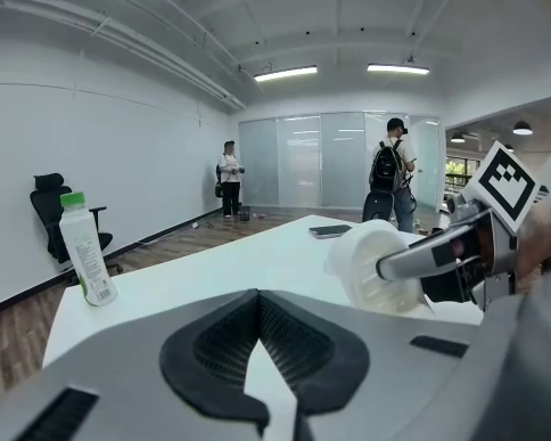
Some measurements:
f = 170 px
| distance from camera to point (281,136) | 4.1 m. |
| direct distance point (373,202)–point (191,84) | 3.8 m. |
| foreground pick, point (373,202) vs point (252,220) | Point (373,202). |
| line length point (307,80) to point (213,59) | 2.4 m. |
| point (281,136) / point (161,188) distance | 3.1 m. |
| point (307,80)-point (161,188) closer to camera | Point (161,188). |
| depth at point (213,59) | 2.3 m. |
